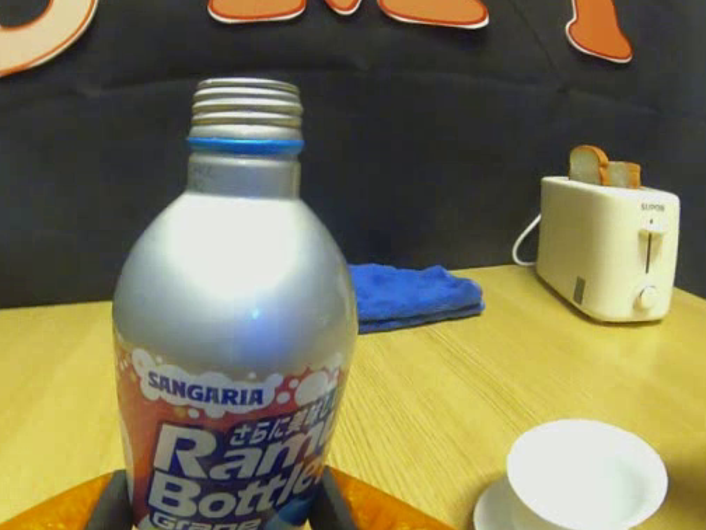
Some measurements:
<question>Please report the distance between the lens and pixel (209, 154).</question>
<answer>8.4 cm</answer>
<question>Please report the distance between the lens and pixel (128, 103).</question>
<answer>39.7 cm</answer>
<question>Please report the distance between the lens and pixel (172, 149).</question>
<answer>42.7 cm</answer>
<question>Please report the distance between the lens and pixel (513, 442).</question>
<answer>23.3 cm</answer>
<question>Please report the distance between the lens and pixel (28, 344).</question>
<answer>33.8 cm</answer>
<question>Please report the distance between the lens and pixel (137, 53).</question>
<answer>38.3 cm</answer>
